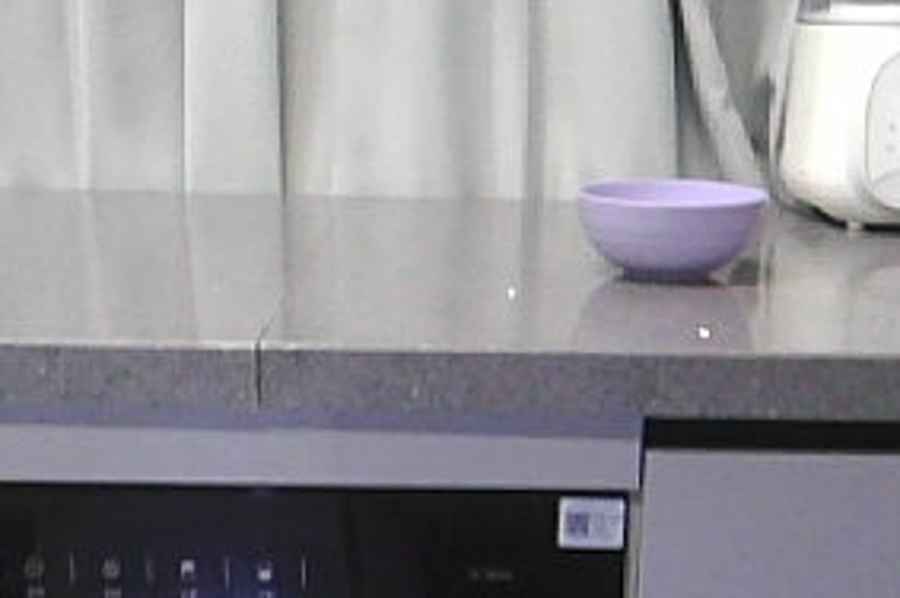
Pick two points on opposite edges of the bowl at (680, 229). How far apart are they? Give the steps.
Actual span: about 11.3 cm
Opposite edges: (586, 229), (752, 229)
Apparent span = 752 - 586 = 166 px
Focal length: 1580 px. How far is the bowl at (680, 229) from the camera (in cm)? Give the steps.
Depth = focal length * actual span / apparent span = 1580 * 11.3 / 166 = 107.6 cm
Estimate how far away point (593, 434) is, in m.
0.93
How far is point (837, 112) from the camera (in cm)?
130.3
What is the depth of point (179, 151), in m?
1.52
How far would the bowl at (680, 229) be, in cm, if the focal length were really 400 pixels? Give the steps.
Depth = focal length * actual span / apparent span = 400 * 11.3 / 166 = 27.2 cm
